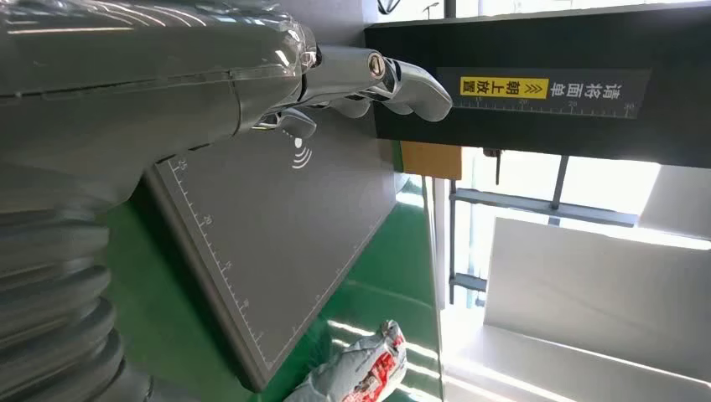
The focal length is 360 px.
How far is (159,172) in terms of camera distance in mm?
228

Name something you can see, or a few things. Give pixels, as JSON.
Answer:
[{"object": "package", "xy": [361, 369]}, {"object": "platform", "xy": [268, 243]}]

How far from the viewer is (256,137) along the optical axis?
30.2 centimetres
